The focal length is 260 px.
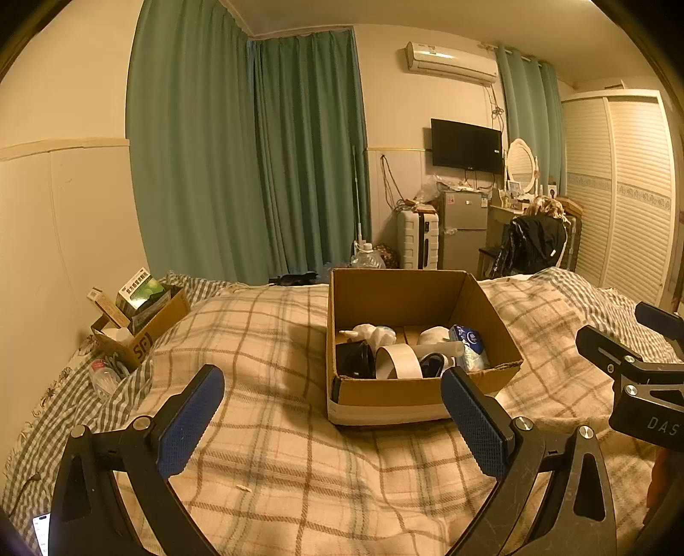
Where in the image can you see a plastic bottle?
[102, 379]

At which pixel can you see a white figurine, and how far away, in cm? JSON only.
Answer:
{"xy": [371, 332], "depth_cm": 34.5}

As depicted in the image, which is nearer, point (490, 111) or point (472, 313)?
point (472, 313)

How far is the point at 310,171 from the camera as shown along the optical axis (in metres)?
2.081

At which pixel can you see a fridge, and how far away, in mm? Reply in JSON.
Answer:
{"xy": [464, 229], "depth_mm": 1793}

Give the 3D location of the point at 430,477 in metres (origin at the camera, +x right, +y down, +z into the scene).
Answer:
(0.104, 0.194, 0.212)

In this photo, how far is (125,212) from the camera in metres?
0.577

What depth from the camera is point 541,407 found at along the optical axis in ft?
0.744

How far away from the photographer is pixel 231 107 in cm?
134.2

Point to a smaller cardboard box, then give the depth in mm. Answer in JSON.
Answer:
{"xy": [141, 324], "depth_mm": 402}

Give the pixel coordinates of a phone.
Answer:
(40,533)

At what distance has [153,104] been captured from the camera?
631 millimetres

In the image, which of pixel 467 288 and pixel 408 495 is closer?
pixel 408 495

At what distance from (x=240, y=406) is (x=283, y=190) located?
2.182 metres

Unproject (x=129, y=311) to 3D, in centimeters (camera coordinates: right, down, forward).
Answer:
(-41.1, 3.8, 41.7)

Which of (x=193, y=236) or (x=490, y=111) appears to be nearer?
(x=193, y=236)

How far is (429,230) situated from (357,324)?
1.598 meters

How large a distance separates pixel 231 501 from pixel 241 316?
265mm

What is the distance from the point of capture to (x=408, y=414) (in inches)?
9.72

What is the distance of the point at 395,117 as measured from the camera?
183.7 cm

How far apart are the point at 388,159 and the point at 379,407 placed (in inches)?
86.05

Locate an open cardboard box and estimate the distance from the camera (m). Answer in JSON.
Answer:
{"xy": [410, 391], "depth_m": 0.222}

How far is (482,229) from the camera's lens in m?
1.789
